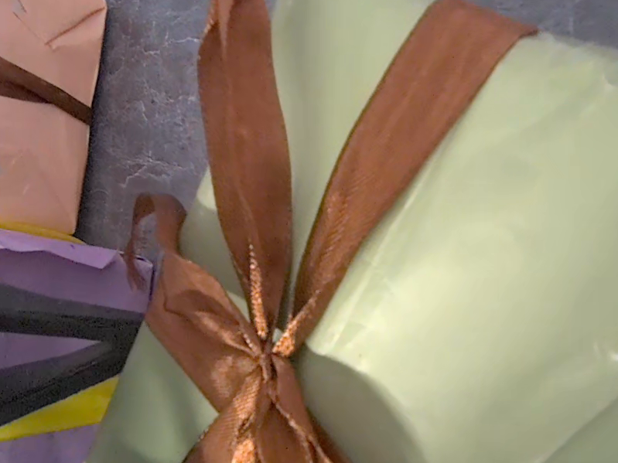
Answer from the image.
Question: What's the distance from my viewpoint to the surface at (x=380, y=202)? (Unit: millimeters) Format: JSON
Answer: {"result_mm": 105}

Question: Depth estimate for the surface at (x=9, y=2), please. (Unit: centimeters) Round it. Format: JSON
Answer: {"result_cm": 27}

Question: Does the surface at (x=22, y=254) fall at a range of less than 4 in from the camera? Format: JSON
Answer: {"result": false}

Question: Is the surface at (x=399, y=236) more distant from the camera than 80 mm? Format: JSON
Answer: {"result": true}

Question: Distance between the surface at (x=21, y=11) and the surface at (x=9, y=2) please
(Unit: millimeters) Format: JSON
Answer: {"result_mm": 5}

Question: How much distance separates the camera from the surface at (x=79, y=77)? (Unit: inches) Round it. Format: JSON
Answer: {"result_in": 12}

